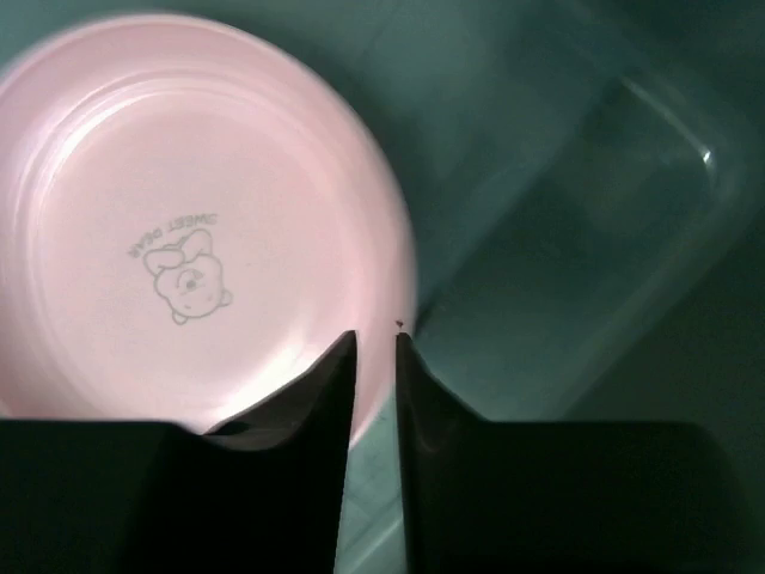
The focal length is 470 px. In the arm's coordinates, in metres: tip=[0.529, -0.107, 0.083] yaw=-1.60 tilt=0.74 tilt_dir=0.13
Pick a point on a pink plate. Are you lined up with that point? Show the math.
Pink plate: at (203, 215)
Going straight down, the gripper lands at: (394, 316)
Gap right in the picture ~ -0.078 m
Gap up in the picture ~ 0.040 m
Picture right, in the arm's axes = (cos(yaw), sin(yaw)) = (cos(-1.60), sin(-1.60)) = (-0.029, -1.000)
Picture up, in the arm's axes = (-sin(yaw), cos(yaw)) = (1.000, -0.029)
Move = gap right * picture right + gap up * picture up = -0.078 * (-0.029, -1.000) + 0.040 * (1.000, -0.029) = (0.042, 0.077) m
Target = tip + move = (0.529, -0.107) + (0.042, 0.077) = (0.571, -0.030) m
Length of the move = sqrt(0.042**2 + 0.077**2) = 0.088 m
Lined up (within 0.02 m)? 0.088 >= 0.02, so no
